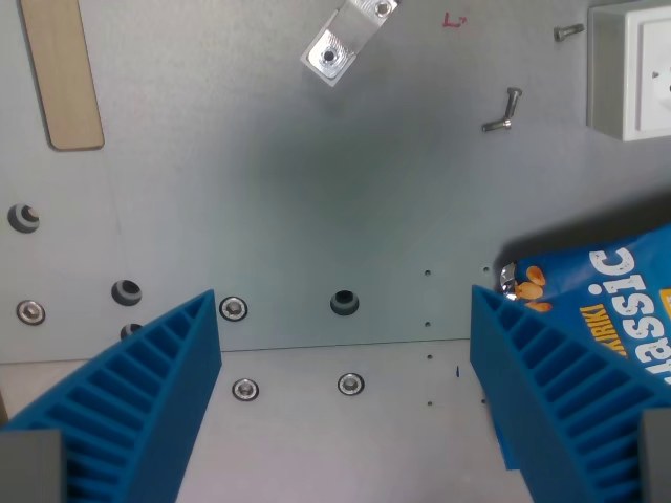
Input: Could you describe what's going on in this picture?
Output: A gripper with two blue ribbed fingers hovers over a grey metal surface dotted with holes and bolts. Around the edges lie a flat wooden piece, a shiny metal bracket, some loose screws, a white socket-like box and a blue snack bag. The middle of the surface is mostly clear.
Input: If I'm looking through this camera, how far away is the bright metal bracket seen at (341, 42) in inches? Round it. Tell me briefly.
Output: About 12 inches from the camera.
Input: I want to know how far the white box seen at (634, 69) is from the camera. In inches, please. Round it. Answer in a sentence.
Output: It's 11 inches away.
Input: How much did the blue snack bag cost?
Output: The photo doesn't show a price, so I can't tell.
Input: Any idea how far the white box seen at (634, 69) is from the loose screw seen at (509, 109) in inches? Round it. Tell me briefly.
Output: Close to 2 inches.
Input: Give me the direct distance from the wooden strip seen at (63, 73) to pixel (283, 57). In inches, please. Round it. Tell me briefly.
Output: roughly 4 inches
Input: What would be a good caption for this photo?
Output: A blue-fingered gripper above a metal table scattered with hardware and a snack bag.
